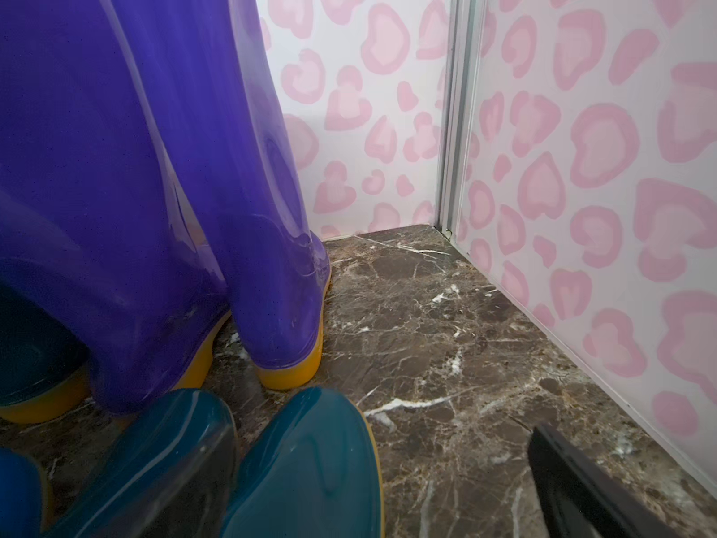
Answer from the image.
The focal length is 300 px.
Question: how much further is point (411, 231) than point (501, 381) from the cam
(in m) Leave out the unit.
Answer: 0.240

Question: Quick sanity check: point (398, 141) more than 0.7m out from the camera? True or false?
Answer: False

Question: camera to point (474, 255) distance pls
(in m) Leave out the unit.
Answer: 0.504

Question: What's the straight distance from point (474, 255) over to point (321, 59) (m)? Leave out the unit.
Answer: 0.356

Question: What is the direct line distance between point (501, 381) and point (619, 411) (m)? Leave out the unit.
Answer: 0.088

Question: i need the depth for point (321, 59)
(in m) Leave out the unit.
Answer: 0.401

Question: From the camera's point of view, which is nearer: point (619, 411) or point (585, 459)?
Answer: point (585, 459)

